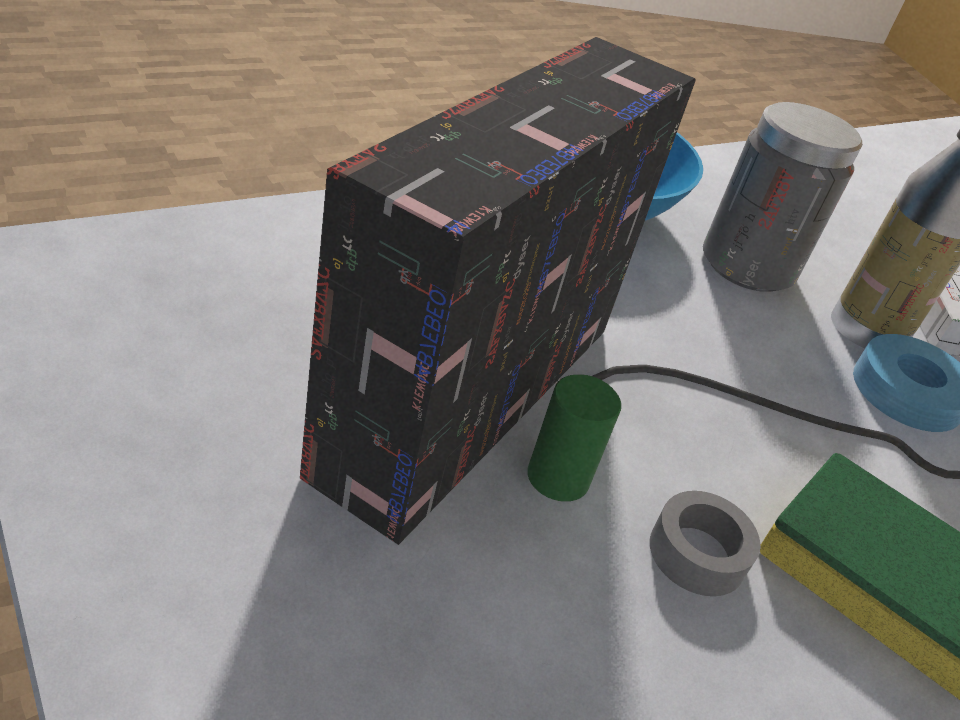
Need the closer of the surface at <179, 597> and the surface at <757, 249> to the camera.
a. the surface at <179, 597> b. the surface at <757, 249>
Answer: a
How far into the scene is the jar at <781, 196>, counting from the camera?
a. 0.580m b. 0.309m
Answer: a
Which is nearer in depth, the surface at <86, 596> or the surface at <605, 308>?
a. the surface at <86, 596> b. the surface at <605, 308>
Answer: a
What's the range from the camera to the surface at <642, 13>?
a. 1.810m b. 18.145m c. 8.416m d. 3.903m
Answer: d
Can you tell if the surface at <952, 606> is more than 0.8m away from the camera?
a. Yes b. No
Answer: b
Tell me how far into the scene the surface at <565, 442> sits, measured from the camera.
a. 0.621m b. 0.914m c. 1.346m d. 0.422m
Answer: d
how far the surface at <565, 442> from the jar at <781, 196>
a. 0.487m b. 1.636m c. 0.266m d. 0.893m
Answer: c
